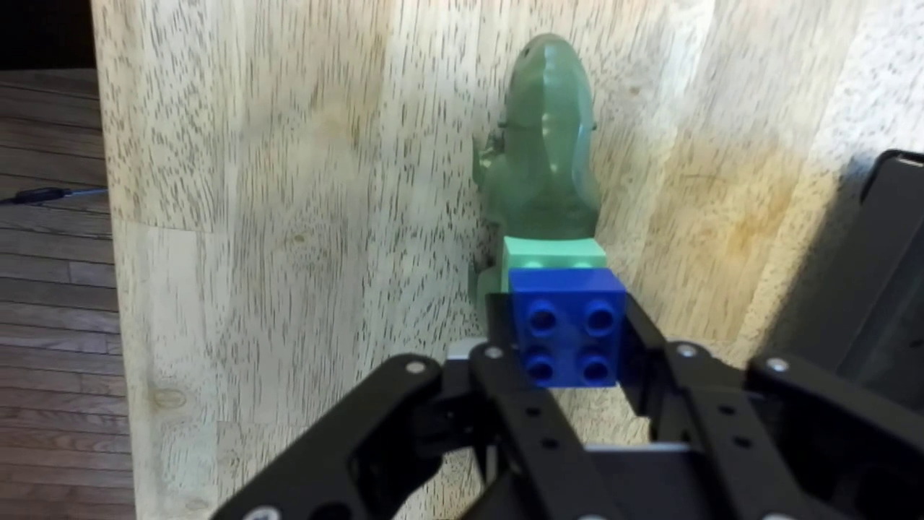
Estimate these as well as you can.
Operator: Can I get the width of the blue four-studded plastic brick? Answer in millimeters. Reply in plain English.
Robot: The blue four-studded plastic brick has a width of 30 millimetres.
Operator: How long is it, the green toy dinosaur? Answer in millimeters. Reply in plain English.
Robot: Lengthwise, the green toy dinosaur comes in at around 70 millimetres.
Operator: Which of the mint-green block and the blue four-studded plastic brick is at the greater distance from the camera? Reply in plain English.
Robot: Between the mint-green block and the blue four-studded plastic brick, the object deeper in the scene is the mint-green block.
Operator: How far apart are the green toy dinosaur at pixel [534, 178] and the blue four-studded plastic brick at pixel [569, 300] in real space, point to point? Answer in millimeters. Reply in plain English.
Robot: As the crow flies, the green toy dinosaur at pixel [534, 178] to the blue four-studded plastic brick at pixel [569, 300] is 51 millimetres.
